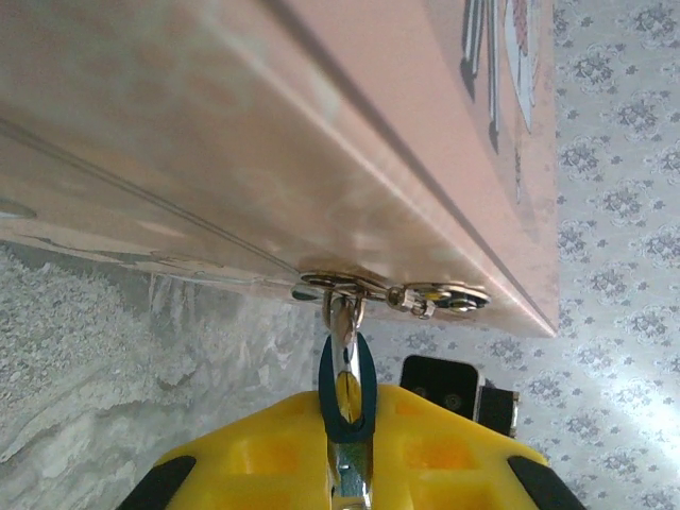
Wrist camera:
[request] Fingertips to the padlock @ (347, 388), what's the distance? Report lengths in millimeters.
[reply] 17
